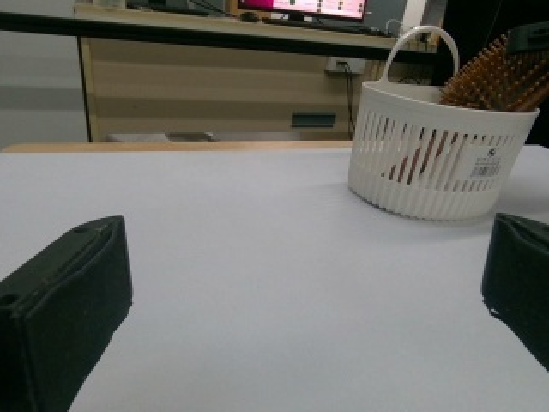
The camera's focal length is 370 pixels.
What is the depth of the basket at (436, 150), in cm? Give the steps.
Actual size ~ 14.1 cm
Edge pixels: (363, 95), (509, 166)
Size in pixels = sqrt((509 - 363)**2 + (166 - 95)**2) = 162 px
Depth = focal length * actual size / size in pixels = 370 * 14.1 / 162 = 32.2 cm
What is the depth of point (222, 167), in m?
0.401
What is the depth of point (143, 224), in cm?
28.3
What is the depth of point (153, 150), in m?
0.450
